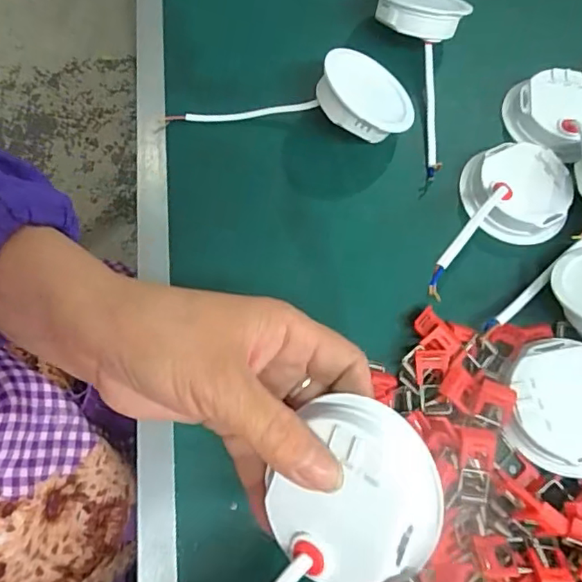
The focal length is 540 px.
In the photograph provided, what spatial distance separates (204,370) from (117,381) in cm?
4.6

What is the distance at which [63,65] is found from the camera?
128.3 centimetres

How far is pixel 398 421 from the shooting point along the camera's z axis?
0.227 m

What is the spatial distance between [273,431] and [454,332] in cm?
16.2

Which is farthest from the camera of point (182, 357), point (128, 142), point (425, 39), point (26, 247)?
point (128, 142)

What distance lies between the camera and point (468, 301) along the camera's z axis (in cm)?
34.8

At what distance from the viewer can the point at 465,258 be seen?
35.5 centimetres

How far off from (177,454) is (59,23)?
140.8 cm

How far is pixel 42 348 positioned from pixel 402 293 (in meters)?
0.209

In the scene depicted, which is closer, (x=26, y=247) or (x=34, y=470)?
(x=26, y=247)

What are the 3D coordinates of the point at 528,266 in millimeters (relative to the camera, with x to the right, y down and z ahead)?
(152, -19, 354)

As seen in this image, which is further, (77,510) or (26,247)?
(77,510)

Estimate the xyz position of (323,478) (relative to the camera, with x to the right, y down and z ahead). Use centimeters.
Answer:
(1.1, 6.8, 21.4)

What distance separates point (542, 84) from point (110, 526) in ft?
1.327

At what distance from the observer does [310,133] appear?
37.3cm

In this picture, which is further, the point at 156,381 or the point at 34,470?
the point at 34,470

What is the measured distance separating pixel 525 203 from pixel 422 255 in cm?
7.2

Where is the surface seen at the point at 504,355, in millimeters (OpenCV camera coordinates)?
(125, 36, 333)

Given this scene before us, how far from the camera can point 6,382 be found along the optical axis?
0.297 meters

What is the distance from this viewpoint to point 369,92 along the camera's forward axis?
347 millimetres

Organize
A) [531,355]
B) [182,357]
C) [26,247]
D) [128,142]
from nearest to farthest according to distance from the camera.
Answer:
[182,357], [26,247], [531,355], [128,142]

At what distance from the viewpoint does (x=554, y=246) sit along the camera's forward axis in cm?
35.5

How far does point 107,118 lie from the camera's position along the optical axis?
121.7 cm
